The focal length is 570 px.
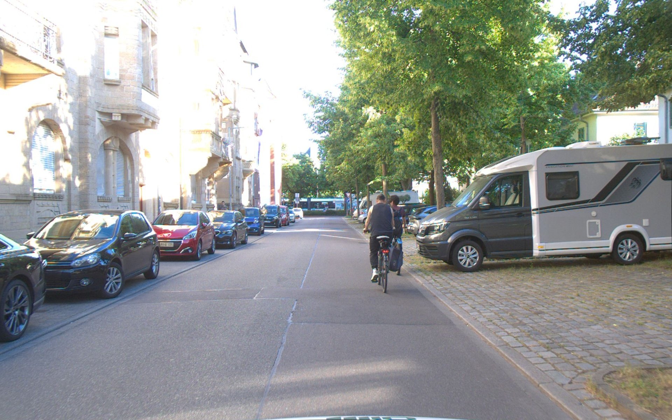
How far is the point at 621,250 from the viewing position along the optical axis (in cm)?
1275

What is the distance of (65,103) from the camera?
16.4 m

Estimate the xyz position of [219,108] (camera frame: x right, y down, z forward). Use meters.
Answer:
(-6.90, -5.28, 31.88)

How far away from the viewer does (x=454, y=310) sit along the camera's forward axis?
28.3ft

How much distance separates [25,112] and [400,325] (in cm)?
1032

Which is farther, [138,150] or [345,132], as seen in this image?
[345,132]

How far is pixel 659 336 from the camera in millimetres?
6284

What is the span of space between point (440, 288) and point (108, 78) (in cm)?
1565

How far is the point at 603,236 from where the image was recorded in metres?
12.8

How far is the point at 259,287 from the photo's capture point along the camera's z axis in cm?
1090

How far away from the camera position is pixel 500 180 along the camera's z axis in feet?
42.5

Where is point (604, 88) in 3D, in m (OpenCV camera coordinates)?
(5.74, -2.46, 12.32)

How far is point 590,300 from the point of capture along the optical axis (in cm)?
864

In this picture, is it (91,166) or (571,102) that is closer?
(91,166)

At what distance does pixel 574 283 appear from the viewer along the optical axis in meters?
10.4

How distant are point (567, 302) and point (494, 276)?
3.10 m

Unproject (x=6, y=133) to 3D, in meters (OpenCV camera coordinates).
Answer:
(-7.62, -1.58, 12.84)

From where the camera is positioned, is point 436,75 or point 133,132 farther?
point 133,132

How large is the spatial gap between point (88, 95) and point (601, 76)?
47.4 ft

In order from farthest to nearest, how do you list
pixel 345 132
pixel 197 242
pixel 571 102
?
pixel 345 132
pixel 571 102
pixel 197 242

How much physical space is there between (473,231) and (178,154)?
1957cm

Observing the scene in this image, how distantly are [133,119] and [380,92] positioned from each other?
8.75 meters

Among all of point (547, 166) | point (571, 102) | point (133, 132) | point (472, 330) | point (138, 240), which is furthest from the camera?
point (571, 102)
